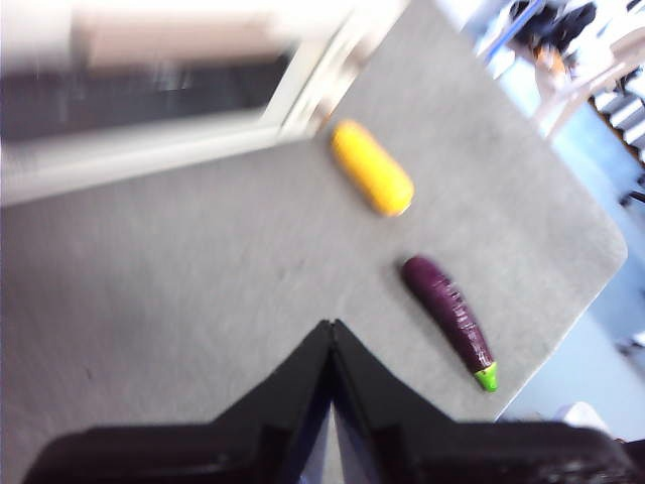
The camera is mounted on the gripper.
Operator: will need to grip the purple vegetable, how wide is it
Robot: 4.0 cm
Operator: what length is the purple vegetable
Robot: 15.7 cm
